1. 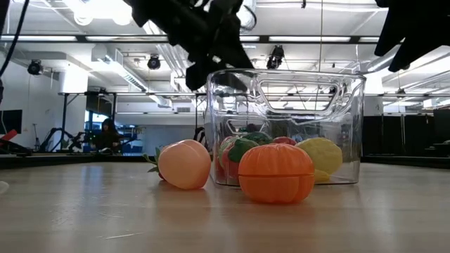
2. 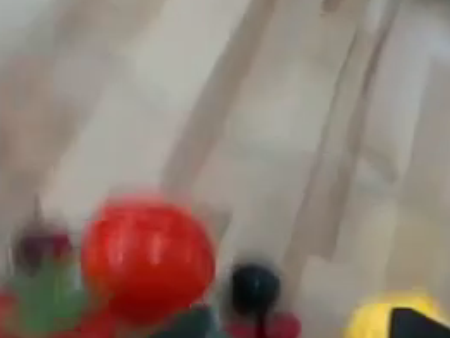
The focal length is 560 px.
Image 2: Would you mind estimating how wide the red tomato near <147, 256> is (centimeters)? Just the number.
5.1

